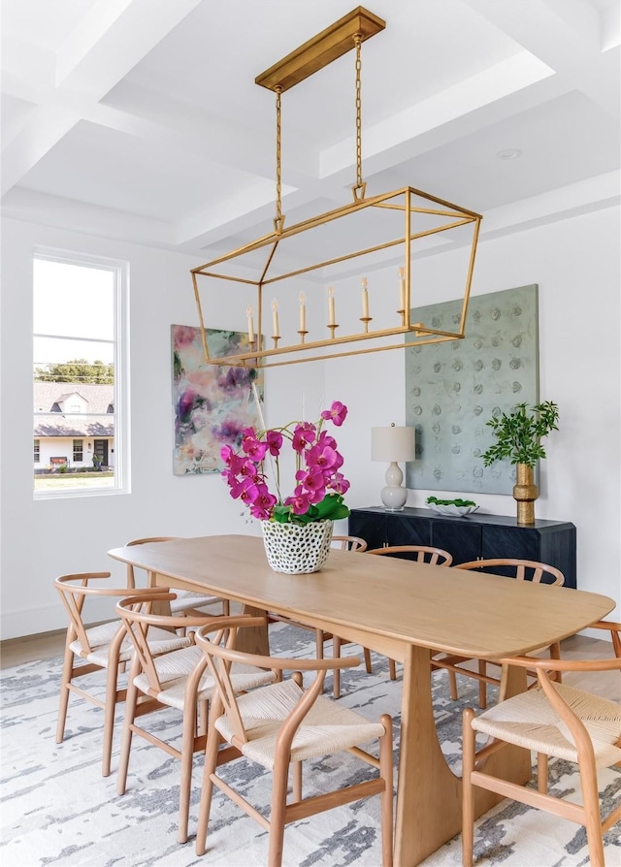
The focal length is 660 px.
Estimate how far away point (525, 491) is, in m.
4.312
